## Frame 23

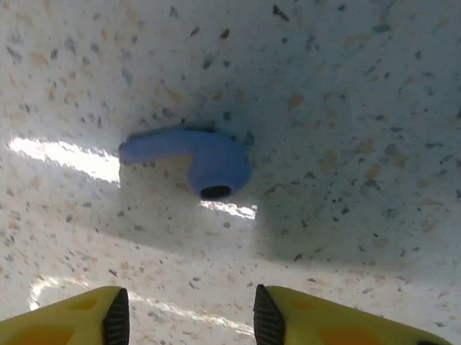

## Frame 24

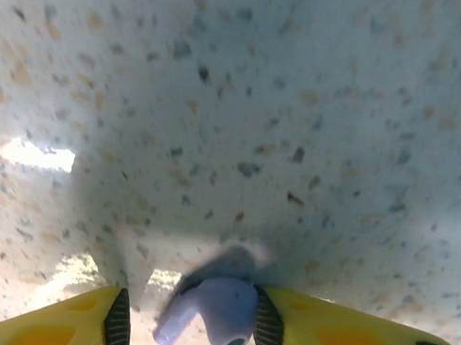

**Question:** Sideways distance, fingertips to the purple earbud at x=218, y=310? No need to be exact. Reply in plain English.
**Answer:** Something like 6 mm right.

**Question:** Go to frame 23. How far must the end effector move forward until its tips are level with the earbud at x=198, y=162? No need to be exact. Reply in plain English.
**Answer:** About 14 mm, forward only.

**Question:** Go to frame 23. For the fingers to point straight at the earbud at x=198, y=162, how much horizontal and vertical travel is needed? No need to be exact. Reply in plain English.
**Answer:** You'd go 2 mm right and 33 mm up.

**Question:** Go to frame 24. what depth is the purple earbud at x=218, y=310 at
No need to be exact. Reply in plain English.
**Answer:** I'd say 86 mm.

